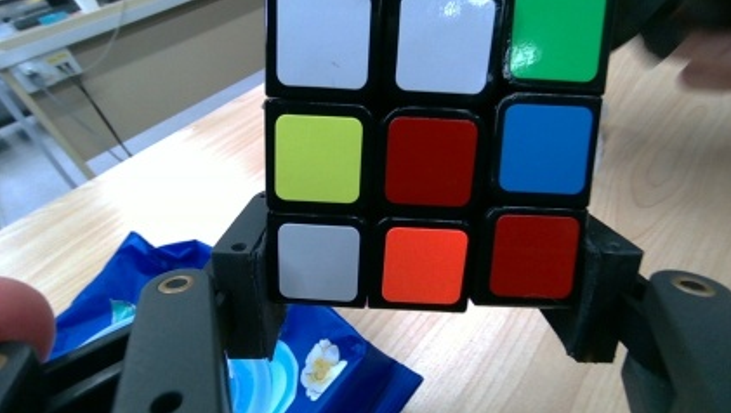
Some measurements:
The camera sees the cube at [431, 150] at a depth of 70 millimetres.
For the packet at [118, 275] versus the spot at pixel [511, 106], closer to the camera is the spot at pixel [511, 106].
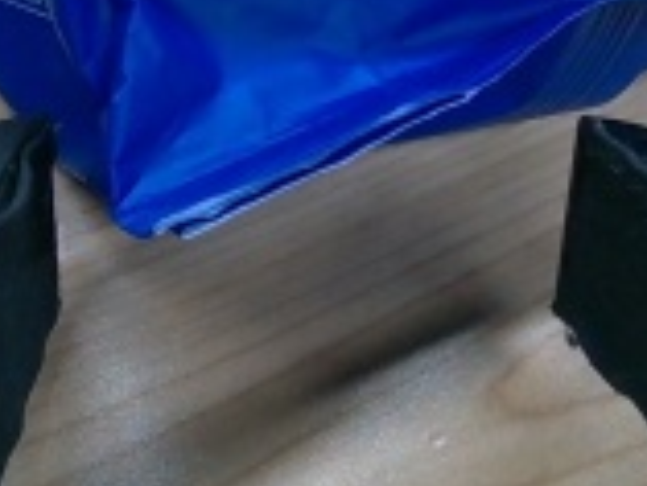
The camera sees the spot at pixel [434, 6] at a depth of 83 millimetres.
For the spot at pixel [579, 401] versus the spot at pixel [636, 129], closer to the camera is the spot at pixel [636, 129].
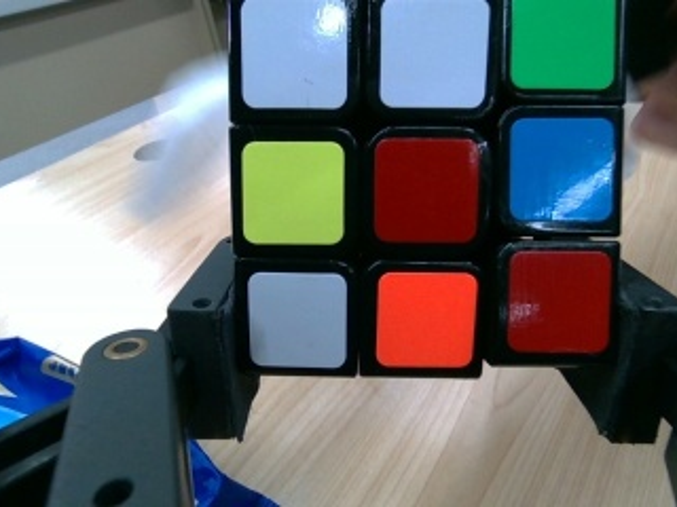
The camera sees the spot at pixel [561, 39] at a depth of 66 millimetres.
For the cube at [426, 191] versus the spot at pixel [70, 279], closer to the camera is the cube at [426, 191].
